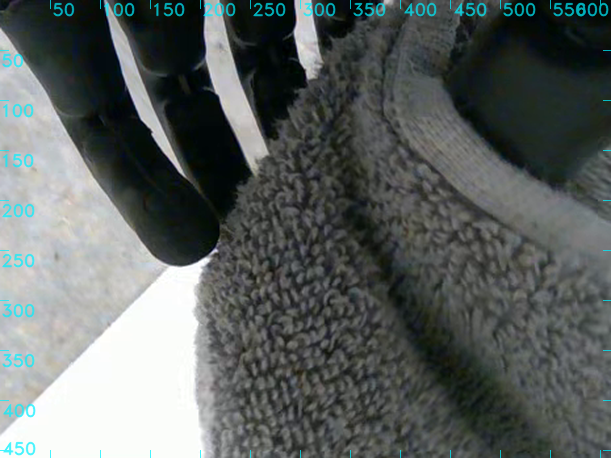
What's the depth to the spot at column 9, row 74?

541 mm.

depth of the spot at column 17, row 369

573 mm.

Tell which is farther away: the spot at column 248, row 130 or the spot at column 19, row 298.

The spot at column 248, row 130.

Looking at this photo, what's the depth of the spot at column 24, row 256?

565 mm.

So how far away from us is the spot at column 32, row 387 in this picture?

582 mm.

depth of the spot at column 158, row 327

532 mm.

